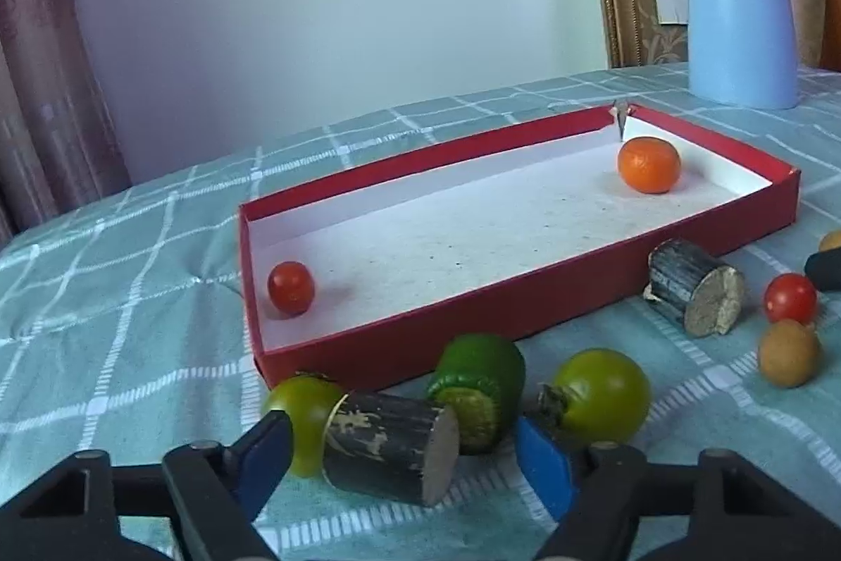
If the small red tomato located at (289,287) and the blue kettle swapped places, would the small red tomato located at (289,287) end up farther from the camera than it is now?
a: no b: yes
b
Switching sharp focus from the blue kettle to the green cut fruit located at (482,382), should the focus distance move farther or nearer?
a: farther b: nearer
b
If this image were split down the middle into two tiles, which tile would lack the part of the red tray located at (563,297), right or left?
a: left b: right
a
If the two objects were actually the same size, which would look bigger in the image, the green cut fruit located at (482,382) or the small red tomato located at (289,287)?
a: the green cut fruit b: the small red tomato
a
Suppose the image were accidentally flipped horizontally. Would the small red tomato located at (289,287) then show up to the right or left of the blue kettle?
a: right b: left
a
In top-left-origin pixel coordinates, would checking whether the y of the green cut fruit located at (482,382) exceeds the y of the blue kettle return true?
a: yes b: no
a
